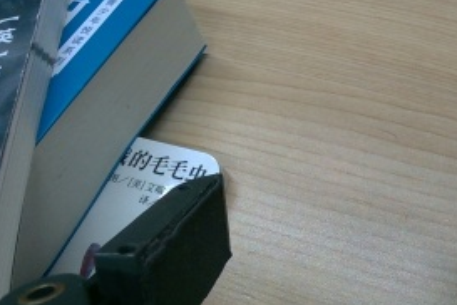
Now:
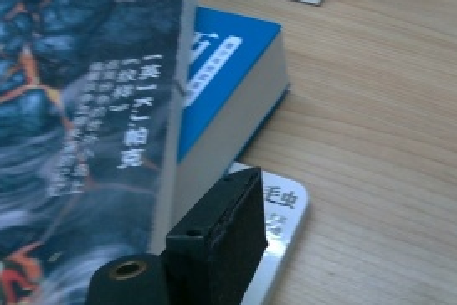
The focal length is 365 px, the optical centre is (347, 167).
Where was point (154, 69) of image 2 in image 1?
[9, 33]
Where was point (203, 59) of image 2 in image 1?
[80, 20]
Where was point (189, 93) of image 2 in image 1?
[60, 59]
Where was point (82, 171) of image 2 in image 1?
out of view
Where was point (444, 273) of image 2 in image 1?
[377, 242]
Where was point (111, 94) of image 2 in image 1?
out of view
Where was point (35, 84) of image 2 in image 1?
out of view
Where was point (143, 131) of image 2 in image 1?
out of view
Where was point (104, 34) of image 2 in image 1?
out of view
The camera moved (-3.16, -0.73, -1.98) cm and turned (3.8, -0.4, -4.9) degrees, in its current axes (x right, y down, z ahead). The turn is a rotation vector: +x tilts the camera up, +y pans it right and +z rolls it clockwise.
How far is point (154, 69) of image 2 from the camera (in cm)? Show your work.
Same point in image 1: (9, 33)
Lens distortion: small
With the camera's turn undone = (9, 33) rotated by (-3.8, 0.4, 4.9) degrees = (33, 33)
Disparity in x = 33 - 154 = -121 px
Pixels from centre = 33 - 347 = -314 px
Depth = (focal length * move right - pixels from centre * move ahead) / disparity = (365 * (-3.16) - (-314) * (-1.98)) / (-121) = (-1153.4 - 621.72) / (-121) = -1775.12 / (-121) = 14.7 cm
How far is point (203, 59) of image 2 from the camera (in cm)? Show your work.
Same point in image 1: (80, 20)
Lens distortion: small
With the camera's turn undone = (80, 20) rotated by (-3.8, 0.4, 4.9) degrees = (103, 27)
Disparity in x = 103 - 203 = -100 px
Pixels from centre = 103 - 347 = -244 px
Depth = (focal length * move right - pixels from centre * move ahead) / disparity = (365 * (-3.16) - (-244) * (-1.98)) / (-100) = (-1153.4 - 483.12) / (-100) = -1636.52 / (-100) = 16.4 cm
